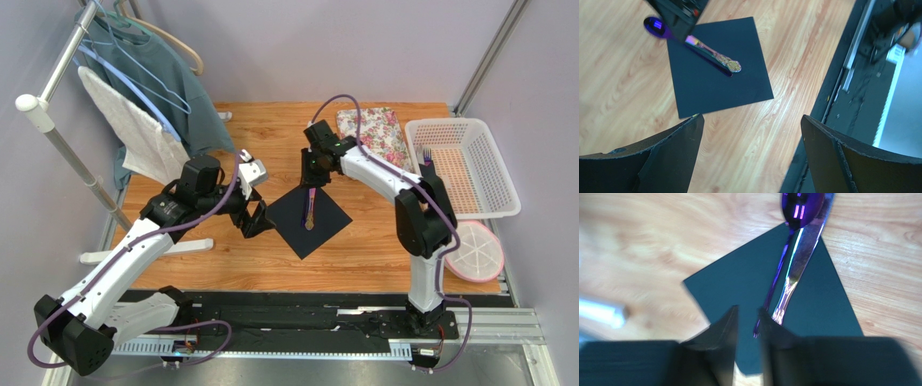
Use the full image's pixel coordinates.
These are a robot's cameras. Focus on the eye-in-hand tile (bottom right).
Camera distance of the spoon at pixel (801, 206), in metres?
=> 0.146 metres.
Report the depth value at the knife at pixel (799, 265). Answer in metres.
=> 0.193 metres.
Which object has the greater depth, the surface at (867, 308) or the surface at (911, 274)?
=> The surface at (867, 308).
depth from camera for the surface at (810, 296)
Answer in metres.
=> 0.205 metres.
